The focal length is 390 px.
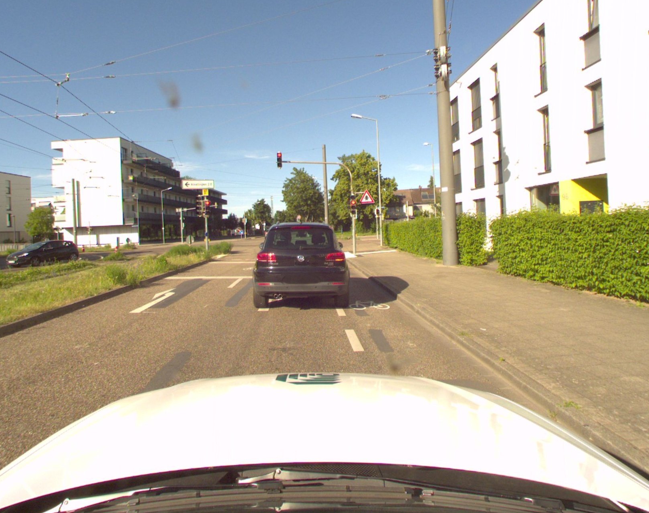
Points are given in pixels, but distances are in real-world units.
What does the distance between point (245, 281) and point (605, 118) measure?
444 inches

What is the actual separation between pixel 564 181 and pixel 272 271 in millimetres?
11149

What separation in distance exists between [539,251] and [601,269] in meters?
1.81

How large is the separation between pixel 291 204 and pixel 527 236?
6163cm

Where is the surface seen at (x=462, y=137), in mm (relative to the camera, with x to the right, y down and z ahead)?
(7263, -6318, 20749)

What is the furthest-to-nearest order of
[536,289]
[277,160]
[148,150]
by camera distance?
[148,150], [277,160], [536,289]

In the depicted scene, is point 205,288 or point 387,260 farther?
point 387,260

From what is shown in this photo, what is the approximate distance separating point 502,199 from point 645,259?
470 inches

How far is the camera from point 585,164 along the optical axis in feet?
40.3

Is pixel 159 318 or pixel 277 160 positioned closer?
pixel 159 318

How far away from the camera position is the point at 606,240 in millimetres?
7043

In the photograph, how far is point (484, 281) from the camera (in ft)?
31.0

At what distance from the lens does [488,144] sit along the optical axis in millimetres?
18018

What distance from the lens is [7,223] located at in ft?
212

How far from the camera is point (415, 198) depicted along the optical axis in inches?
2988

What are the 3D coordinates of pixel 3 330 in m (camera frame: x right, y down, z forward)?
(-4.82, 1.08, 5.64)

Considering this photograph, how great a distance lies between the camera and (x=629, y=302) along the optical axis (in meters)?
6.53

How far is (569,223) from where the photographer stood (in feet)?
26.1

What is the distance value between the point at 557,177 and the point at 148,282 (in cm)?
1370

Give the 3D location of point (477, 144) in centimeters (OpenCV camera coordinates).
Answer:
(758, -554, 1952)

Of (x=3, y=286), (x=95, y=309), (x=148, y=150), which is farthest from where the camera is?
(x=148, y=150)

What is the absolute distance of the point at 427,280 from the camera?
398 inches

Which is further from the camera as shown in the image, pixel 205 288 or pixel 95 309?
pixel 205 288
